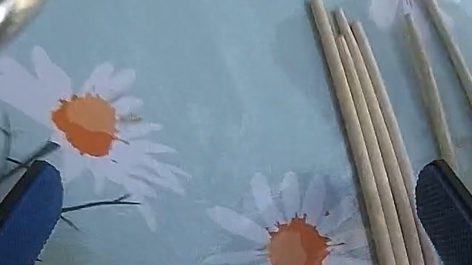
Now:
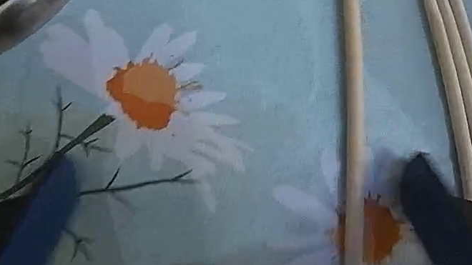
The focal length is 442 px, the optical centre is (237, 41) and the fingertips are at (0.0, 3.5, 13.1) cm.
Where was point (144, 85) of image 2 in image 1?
[87, 116]
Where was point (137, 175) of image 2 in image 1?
[81, 197]
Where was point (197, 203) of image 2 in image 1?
[138, 223]
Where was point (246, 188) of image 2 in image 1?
[184, 209]
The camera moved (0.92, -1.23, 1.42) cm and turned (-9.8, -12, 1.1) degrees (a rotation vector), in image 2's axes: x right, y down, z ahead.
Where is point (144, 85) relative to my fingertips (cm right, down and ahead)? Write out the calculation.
In image 1: (87, 116)
Lens distortion: small
With the camera's turn undone = (87, 116) rotated by (9.8, 12, -1.1) degrees = (187, 40)
Disparity in y = 40 - 85 = -45 px
Pixels from centre = 40 - 41 = -1 px
Depth = (focal length * move down - pixels from centre * move ahead) / disparity = (442 * (-1.23) - (-1) * 1.42) / (-45) = (-543.66 - (-1.42)) / (-45) = -542.24 / (-45) = 12.0 cm
Right of the camera = (x - centre x) * depth / focal length = (144 - 237) * 12.0 / 442 = -2.5 cm
Down from the camera = (y - centre y) * depth / focal length = (85 - 41) * 12.0 / 442 = 1.2 cm
Offset = (right, down, depth) - fingertips = (-2.5, 1.2, 12.0) - (0.0, 3.5, 13.1) = (-2.5, -2.3, -1.1) cm
Is that point where the fingertips would close? no
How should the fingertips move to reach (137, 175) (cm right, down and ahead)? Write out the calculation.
In image 1: (81, 197)
Lens distortion: too large to triangulate
Depth ~ 11.7 cm
Right of the camera ~ -2.8 cm
Down from the camera ~ 3.7 cm
Offset = (right, down, depth) - fingertips = (-2.8, 3.7, 11.7) - (0.0, 3.5, 13.1) = (-2.8, 0.2, -1.4) cm
Is that point where the fingertips would close? maybe
